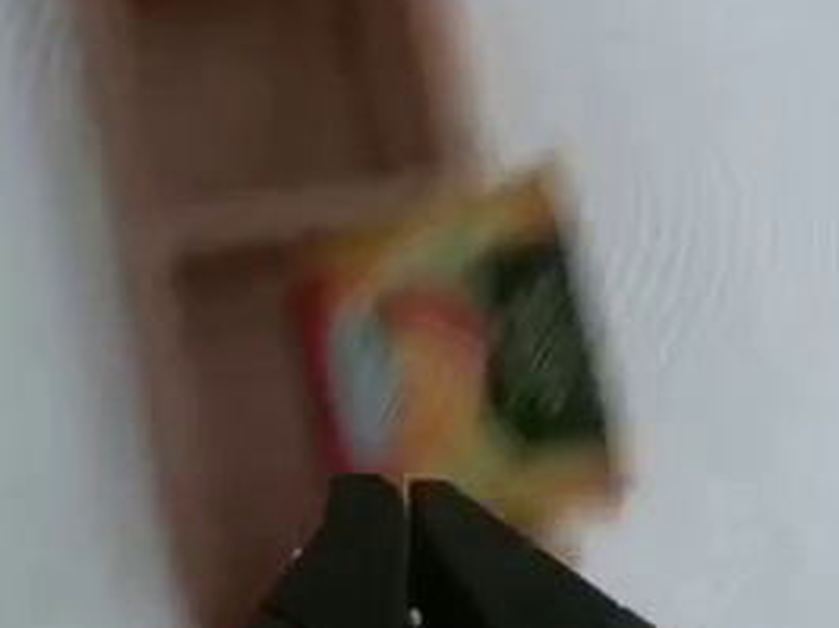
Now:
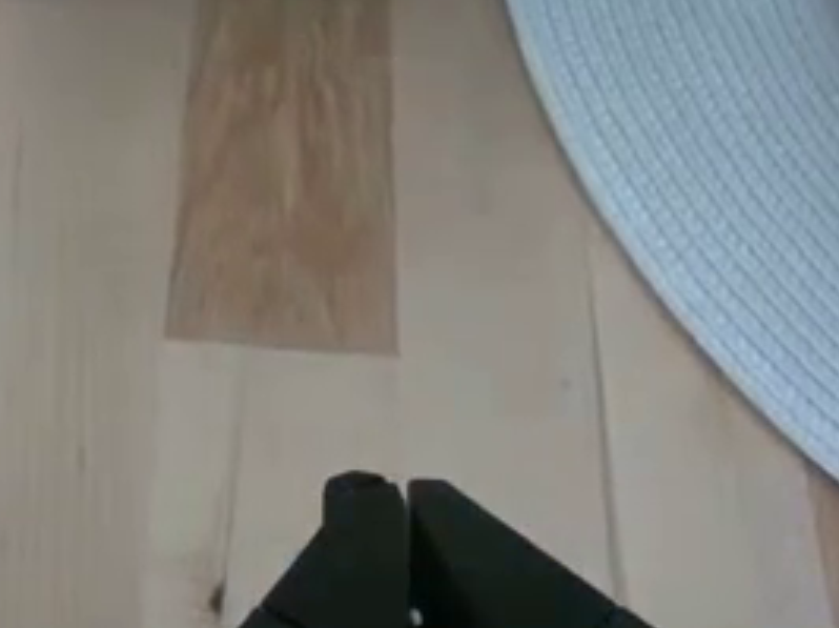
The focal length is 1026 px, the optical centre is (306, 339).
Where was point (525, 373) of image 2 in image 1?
out of view
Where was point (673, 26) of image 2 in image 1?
out of view
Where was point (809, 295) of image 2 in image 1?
out of view
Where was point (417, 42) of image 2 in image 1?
out of view
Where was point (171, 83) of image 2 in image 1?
out of view
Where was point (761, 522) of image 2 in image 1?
out of view
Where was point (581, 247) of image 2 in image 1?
out of view
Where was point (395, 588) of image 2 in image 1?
on the gripper
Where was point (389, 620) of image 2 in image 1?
on the gripper
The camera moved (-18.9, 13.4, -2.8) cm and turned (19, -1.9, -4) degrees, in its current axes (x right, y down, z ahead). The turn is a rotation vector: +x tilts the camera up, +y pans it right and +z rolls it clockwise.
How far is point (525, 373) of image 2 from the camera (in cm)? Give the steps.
Same point in image 1: out of view, so can't triangulate
Depth ≈ 20.9 cm
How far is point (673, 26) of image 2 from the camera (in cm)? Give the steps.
Same point in image 1: out of view, so can't triangulate
Depth ≈ 25.5 cm
